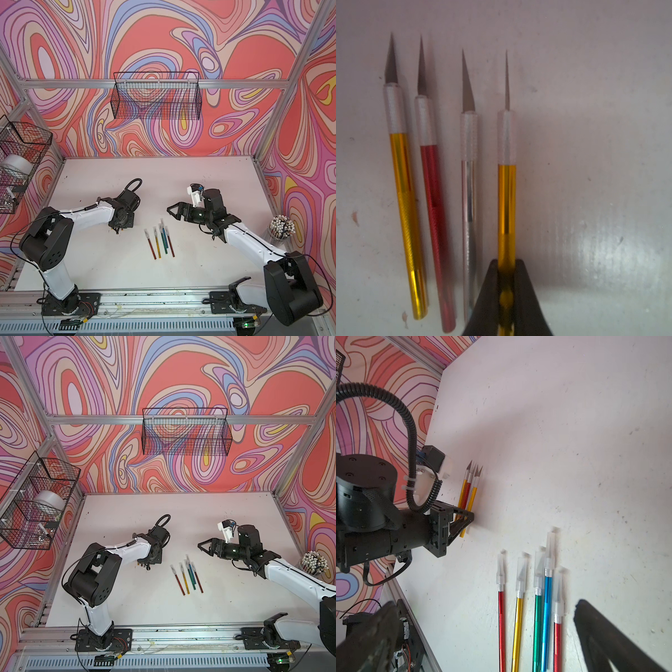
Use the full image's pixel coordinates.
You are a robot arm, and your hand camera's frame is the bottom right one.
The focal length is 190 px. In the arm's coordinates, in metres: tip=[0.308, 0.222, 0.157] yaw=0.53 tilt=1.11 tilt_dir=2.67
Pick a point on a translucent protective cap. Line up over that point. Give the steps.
Translucent protective cap: at (522, 573)
Spot straight below the gripper: (596, 600)
Offset right in the picture: about -0.085 m
Offset up in the picture: about 0.028 m
Picture right, in the arm's axes = (cos(yaw), sin(yaw)) = (cos(0.53), sin(0.53)) = (0.863, 0.506)
Picture up, in the arm's axes = (-sin(yaw), cos(yaw)) = (-0.506, 0.863)
Move = offset right * picture right + offset up * picture up = -0.085 * (0.863, 0.506) + 0.028 * (-0.506, 0.863) = (-0.088, -0.019) m
Target = tip + move = (0.308, 0.222) + (-0.088, -0.019) = (0.220, 0.203) m
Length of the move = sqrt((-0.088)^2 + (-0.019)^2) = 0.090 m
Already lined up (within 0.02 m)? 0.090 >= 0.02, so no
